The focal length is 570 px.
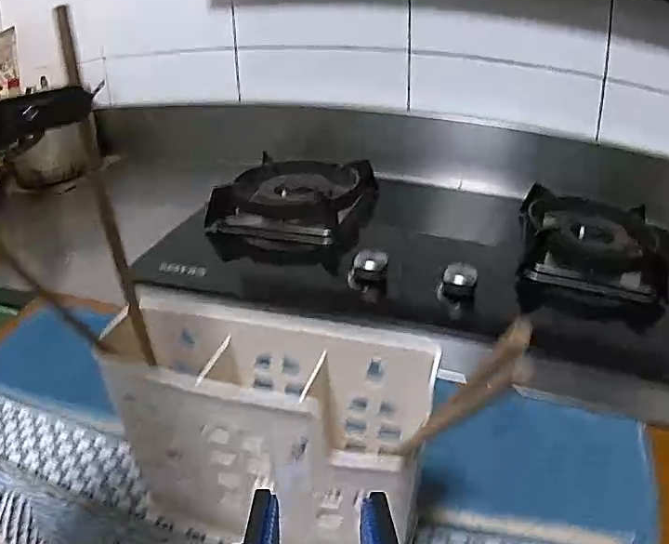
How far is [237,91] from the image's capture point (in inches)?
42.19

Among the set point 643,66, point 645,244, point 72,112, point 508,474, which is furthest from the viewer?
point 643,66

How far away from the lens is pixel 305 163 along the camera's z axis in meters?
0.92

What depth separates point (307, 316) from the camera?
63.8 cm

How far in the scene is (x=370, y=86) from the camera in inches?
38.77

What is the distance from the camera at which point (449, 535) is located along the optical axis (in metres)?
0.36

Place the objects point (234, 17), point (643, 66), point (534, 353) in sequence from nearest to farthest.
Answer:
point (534, 353)
point (643, 66)
point (234, 17)

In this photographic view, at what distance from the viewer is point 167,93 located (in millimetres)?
1120

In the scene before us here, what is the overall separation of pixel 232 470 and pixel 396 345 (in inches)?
4.69

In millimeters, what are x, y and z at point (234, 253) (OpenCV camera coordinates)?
(-135, -27, 771)

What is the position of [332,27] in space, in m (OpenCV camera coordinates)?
(-0.001, -0.436, 0.952)

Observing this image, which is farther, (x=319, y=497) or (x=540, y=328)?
(x=540, y=328)

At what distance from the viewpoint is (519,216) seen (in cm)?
87.7

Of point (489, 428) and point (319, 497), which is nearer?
point (319, 497)

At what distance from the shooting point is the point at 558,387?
52.8 cm

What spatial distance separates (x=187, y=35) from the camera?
1.04m

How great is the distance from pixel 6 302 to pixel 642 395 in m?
0.84

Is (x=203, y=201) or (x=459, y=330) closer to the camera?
(x=459, y=330)

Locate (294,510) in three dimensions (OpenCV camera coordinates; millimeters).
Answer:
(-24, 140, 319)

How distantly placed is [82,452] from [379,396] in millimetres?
268

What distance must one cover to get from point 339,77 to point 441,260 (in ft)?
1.44

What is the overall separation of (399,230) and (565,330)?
0.30m

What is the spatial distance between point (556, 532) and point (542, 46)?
765mm
